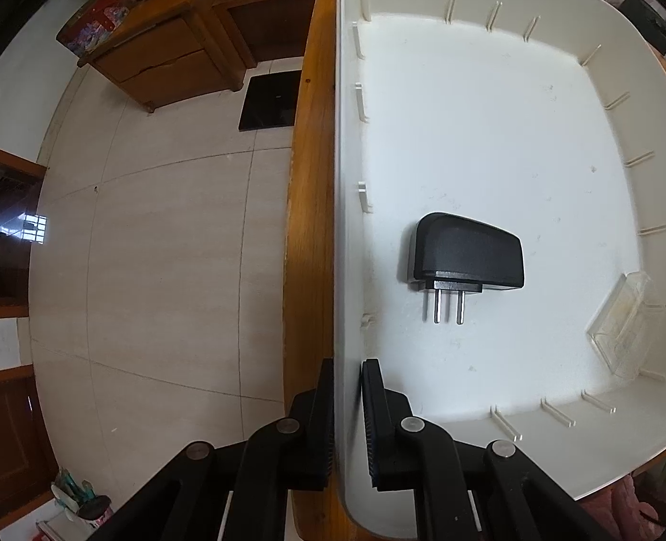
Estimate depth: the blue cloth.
I can't see the blue cloth here.
